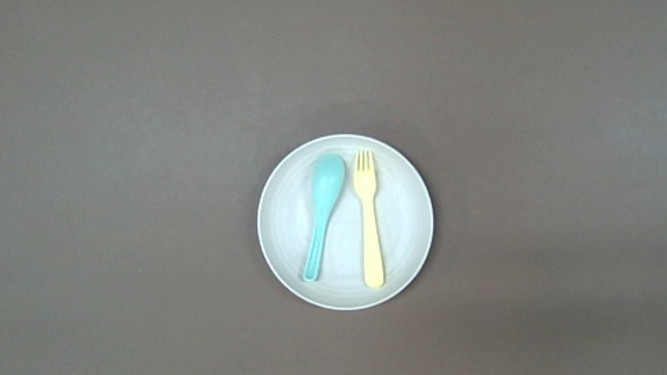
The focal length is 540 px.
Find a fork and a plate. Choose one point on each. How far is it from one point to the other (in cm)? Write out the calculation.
Fork: at (371, 222), depth: about 62.2 cm
Plate: at (410, 222), depth: about 62.9 cm
Offset in the image plane: about 4.5 cm
Depth offset = 62.9 - 62.2 = 0.7 cm
Total distance = sqrt(offset in the image plane^2 + depth offset^2) = sqrt(4.5^2 + 0.7^2) = 4.6 cm
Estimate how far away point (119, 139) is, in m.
0.63
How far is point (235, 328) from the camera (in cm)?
64.0
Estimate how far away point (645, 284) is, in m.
0.64
